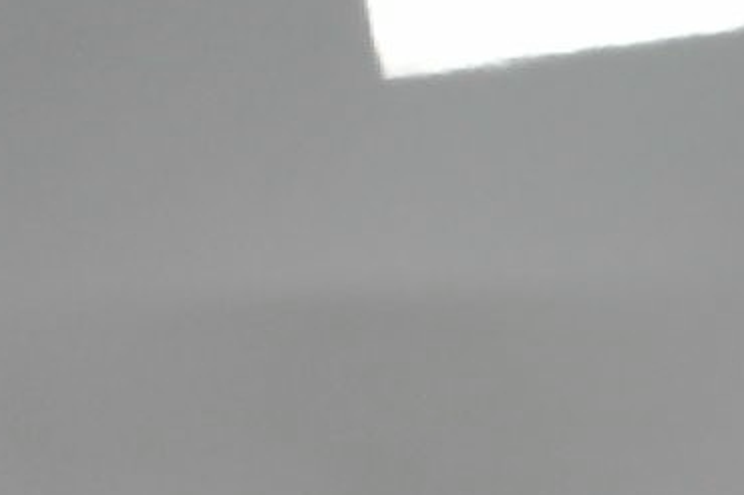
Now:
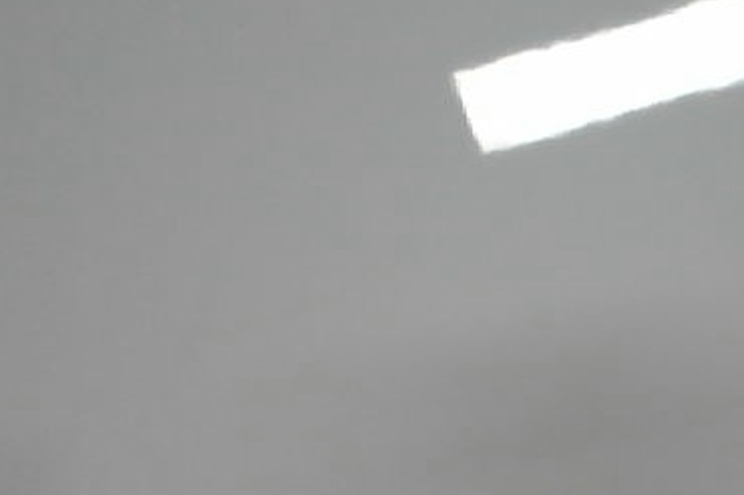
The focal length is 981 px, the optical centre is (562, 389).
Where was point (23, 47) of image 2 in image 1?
out of view
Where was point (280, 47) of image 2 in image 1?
out of view
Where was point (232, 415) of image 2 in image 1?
out of view
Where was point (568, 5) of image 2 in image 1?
out of view
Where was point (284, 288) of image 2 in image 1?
out of view
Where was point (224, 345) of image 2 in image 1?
out of view
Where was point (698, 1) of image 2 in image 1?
out of view
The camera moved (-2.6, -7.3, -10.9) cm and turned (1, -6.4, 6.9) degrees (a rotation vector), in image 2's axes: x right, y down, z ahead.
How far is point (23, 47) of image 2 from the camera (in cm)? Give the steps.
Same point in image 1: out of view, so can't triangulate
Depth by eye: about 32.4 cm
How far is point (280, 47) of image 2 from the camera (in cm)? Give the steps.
Same point in image 1: out of view, so can't triangulate
Depth by eye: about 31.2 cm
